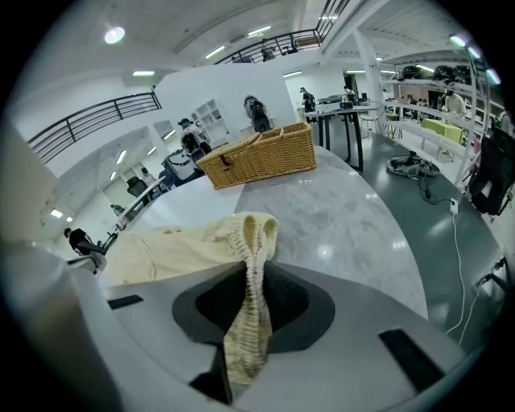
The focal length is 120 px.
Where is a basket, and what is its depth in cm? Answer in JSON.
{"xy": [285, 150], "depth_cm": 25.0}
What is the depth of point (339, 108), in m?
0.87
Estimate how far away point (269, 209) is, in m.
0.22
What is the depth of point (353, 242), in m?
0.12
